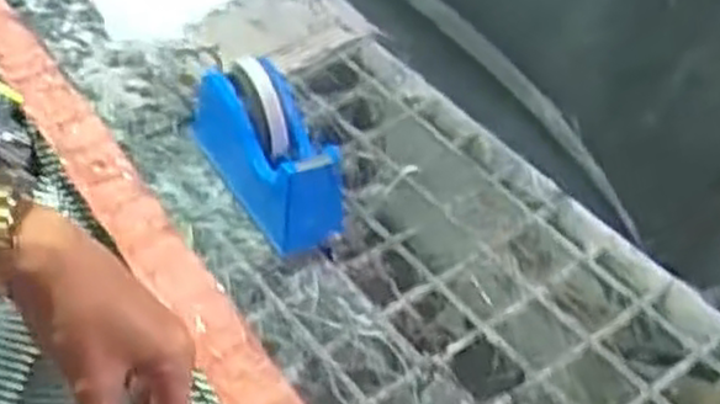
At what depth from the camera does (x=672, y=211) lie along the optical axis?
144.6 cm

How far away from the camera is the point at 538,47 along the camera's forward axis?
1.581m

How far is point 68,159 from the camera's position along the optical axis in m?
0.604

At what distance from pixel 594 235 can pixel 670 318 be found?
8.7 cm

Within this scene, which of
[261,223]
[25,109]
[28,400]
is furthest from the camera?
[261,223]

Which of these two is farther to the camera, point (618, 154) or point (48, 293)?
point (618, 154)

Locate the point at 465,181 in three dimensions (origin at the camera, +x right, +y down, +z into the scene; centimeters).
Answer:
(8.8, -1.7, 76.9)

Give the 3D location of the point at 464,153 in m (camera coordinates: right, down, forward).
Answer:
(0.090, -0.042, 0.794)

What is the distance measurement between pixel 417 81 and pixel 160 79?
0.237 m

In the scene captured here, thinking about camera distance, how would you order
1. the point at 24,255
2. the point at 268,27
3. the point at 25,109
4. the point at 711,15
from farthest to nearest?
the point at 711,15 > the point at 268,27 > the point at 25,109 > the point at 24,255

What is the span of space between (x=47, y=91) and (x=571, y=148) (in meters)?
1.023

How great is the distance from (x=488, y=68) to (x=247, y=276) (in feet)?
3.291

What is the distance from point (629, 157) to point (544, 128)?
14.3 centimetres

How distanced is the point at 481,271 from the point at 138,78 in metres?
0.368

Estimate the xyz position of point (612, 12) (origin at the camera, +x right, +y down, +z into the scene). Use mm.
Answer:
(394, -296, 1442)

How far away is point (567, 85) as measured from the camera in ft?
5.040

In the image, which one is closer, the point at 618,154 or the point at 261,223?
the point at 261,223

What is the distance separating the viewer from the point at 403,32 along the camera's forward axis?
1.625 meters

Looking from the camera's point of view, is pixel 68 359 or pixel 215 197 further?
pixel 215 197

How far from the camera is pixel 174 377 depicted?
430mm

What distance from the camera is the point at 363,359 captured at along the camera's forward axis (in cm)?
65.4

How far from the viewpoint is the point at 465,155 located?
2.597ft

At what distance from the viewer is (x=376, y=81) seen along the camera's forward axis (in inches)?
33.57
